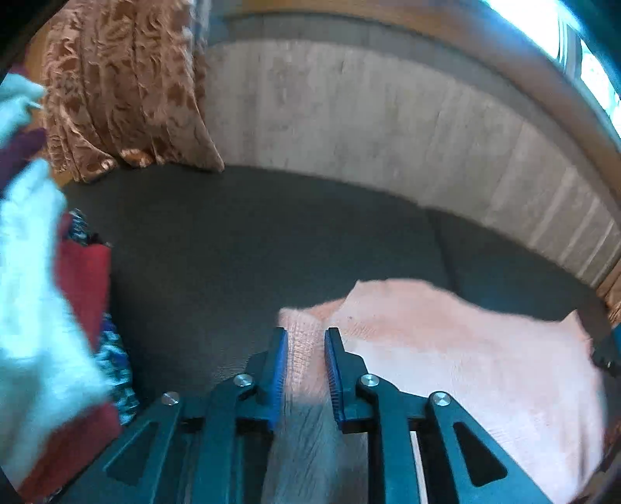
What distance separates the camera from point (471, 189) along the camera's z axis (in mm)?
399

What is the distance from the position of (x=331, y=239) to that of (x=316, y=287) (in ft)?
0.23

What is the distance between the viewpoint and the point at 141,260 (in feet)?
0.67

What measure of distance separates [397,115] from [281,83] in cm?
20.5

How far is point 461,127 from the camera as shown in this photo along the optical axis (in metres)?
0.32

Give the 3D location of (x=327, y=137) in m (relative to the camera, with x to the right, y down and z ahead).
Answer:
(0.035, -0.226, 0.375)

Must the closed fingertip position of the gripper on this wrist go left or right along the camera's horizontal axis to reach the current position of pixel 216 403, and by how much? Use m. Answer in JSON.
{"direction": "left", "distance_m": 0.028}

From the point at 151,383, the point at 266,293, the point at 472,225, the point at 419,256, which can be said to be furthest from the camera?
the point at 472,225

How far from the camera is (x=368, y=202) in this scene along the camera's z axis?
1.073ft

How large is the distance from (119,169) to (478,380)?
0.63m

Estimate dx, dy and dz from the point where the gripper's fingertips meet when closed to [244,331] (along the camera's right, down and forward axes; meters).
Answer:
(-0.048, 0.016, 0.044)

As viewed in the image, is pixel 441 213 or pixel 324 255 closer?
pixel 324 255

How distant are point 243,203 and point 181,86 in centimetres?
22.8

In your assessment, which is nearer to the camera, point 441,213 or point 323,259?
point 323,259

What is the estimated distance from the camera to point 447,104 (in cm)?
29.6

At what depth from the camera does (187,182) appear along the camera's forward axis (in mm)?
316

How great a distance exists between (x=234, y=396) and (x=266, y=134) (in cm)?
41.6

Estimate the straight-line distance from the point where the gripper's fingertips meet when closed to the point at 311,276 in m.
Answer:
0.09

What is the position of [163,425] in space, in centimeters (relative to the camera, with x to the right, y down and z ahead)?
(-4.3, 4.7, 4.9)

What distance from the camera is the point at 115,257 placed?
0.20 m

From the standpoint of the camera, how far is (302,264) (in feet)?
0.75

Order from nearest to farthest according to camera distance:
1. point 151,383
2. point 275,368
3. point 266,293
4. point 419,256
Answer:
point 275,368, point 151,383, point 266,293, point 419,256

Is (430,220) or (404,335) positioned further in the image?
(430,220)

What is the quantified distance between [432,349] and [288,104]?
40.1 cm

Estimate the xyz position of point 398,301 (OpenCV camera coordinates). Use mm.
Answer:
(74, 29, 182)

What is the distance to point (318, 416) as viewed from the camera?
108mm

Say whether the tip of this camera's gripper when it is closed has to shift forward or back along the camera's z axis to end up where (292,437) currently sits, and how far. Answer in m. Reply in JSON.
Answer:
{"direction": "back", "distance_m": 0.030}
